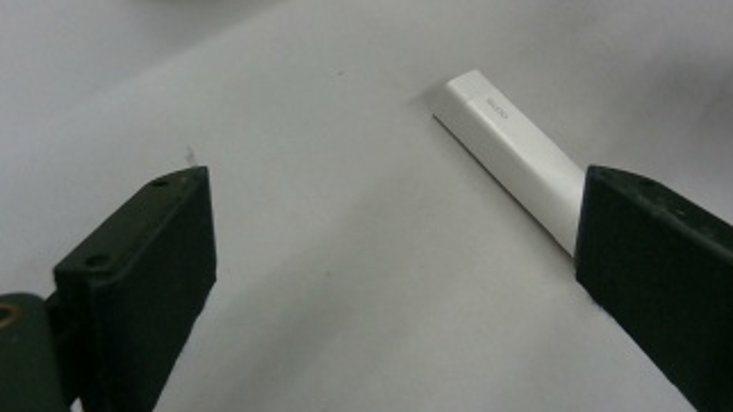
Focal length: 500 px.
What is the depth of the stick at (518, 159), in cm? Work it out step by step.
True size ≈ 2.5 cm
Edges: (497, 181), (544, 135)
Size in pixels = √((544 - 497)² + (181 - 135)²) = 66 px
Depth = focal length · true size / size in pixels = 500 · 2.5 / 66 = 18.9 cm
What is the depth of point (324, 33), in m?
0.227
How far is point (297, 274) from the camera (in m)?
0.160
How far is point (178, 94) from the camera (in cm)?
19.0
